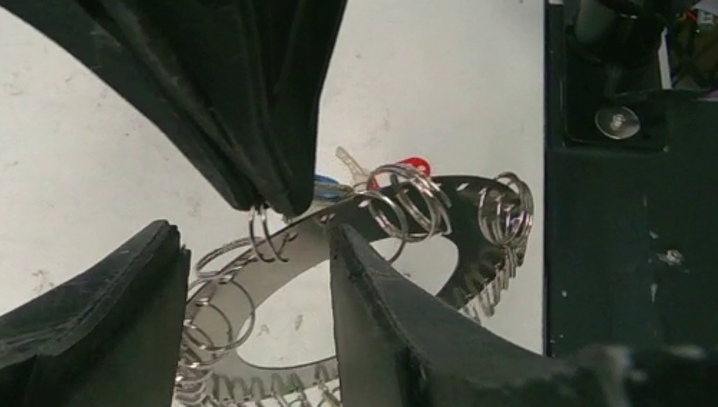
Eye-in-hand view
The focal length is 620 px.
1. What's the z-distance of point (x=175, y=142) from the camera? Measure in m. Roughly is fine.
0.13 m
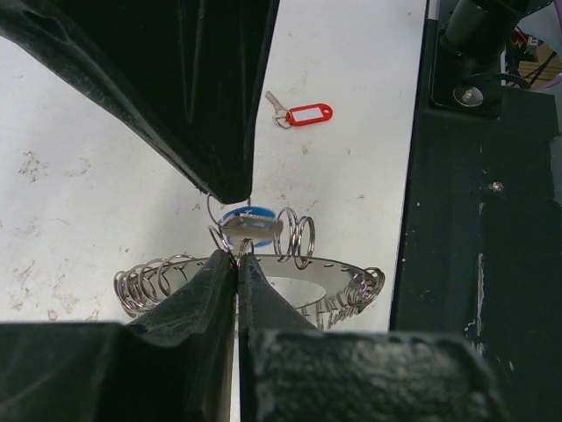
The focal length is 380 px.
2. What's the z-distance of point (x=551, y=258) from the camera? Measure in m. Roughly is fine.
0.34 m
